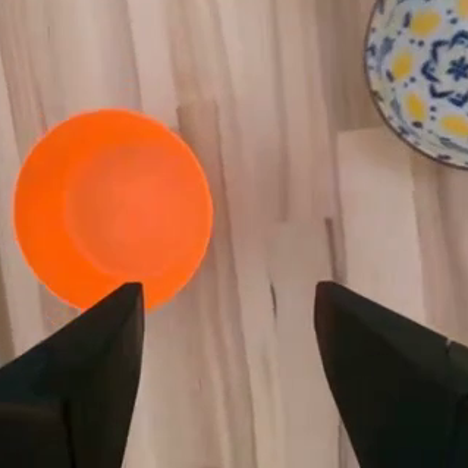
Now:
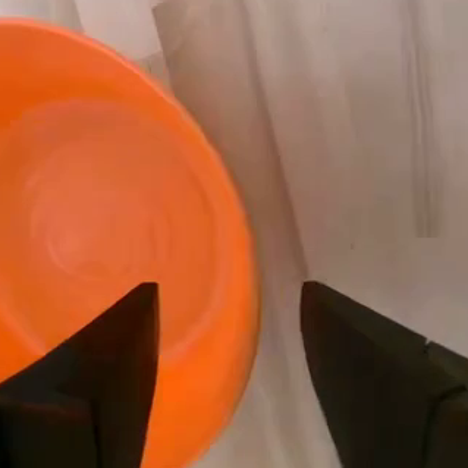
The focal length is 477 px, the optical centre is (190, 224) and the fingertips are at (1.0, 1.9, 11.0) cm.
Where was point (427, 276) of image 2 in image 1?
[281, 240]
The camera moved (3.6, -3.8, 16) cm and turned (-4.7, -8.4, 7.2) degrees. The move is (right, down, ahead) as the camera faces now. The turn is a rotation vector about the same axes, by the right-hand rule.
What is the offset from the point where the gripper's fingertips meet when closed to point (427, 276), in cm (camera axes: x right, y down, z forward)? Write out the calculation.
Match in image 1: (281, 240)
Lens distortion: small
Corrected for the turn = (281, 240) rotated by (4.7, 8.4, -7.2) degrees = (355, 184)
Parallax in y = 184 - 276 = -92 px
Pixels from centre = 184 - 224 = -40 px
Depth = (focal length × move down - pixels from centre × move ahead) / parallax = (477 × (-3.8) - (-40) × 16) / (-92) = (-1812.6 - (-640)) / (-92) = -1172.6 / (-92) = 12.7 cm
Right of the camera = (x - centre x) × depth / focal length = (427 - 190) × 12.7 / 477 = 6.3 cm
Down from the camera = (y - centre y) × depth / focal length = (276 - 224) × 12.7 / 477 = 1.4 cm
From the fingertips = (right, down, depth) - fingertips = (6.3, 1.4, 12.7) - (1.0, 1.9, 11.0) = (5.3, -0.5, 1.7) cm
Between the fingers? no
